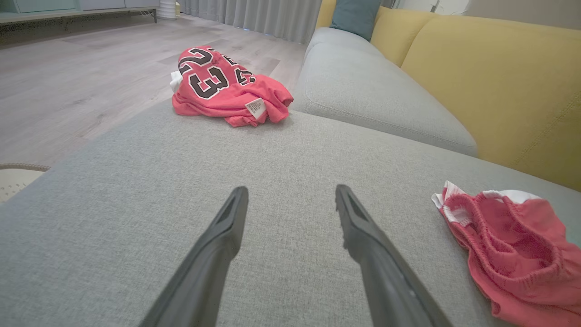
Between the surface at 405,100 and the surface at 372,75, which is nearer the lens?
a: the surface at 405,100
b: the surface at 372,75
a
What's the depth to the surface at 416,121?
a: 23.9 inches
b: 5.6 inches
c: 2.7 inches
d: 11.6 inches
a
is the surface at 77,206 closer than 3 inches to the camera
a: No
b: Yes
a
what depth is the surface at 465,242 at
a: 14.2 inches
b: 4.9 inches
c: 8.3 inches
c
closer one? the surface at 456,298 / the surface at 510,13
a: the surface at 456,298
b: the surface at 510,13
a
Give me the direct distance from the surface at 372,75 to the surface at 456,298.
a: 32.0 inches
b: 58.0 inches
a
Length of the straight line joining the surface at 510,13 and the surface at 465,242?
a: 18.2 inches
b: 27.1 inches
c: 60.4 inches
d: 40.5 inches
c
